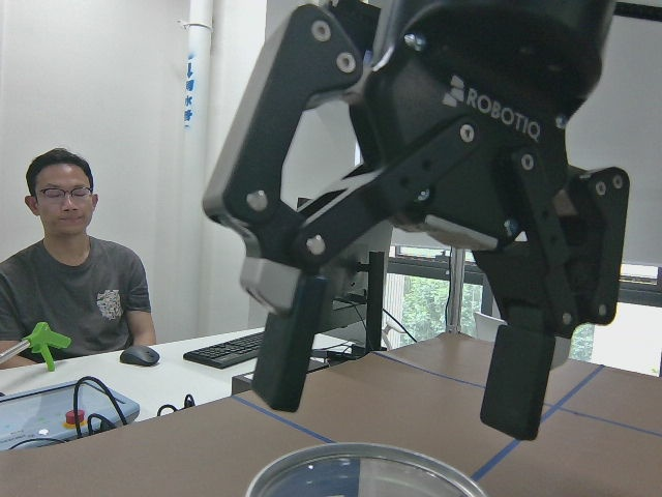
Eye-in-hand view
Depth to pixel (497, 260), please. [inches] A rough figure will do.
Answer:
7 inches
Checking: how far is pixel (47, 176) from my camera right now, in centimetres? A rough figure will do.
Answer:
138 centimetres
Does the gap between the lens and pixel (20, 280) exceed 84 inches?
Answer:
No
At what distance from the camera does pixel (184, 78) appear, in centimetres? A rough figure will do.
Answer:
280 centimetres
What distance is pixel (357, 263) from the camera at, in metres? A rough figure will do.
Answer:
1.29 metres
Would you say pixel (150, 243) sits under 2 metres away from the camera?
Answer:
No
